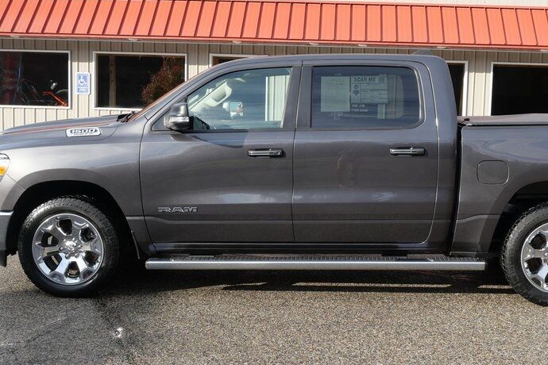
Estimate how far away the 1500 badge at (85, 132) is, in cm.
605.7
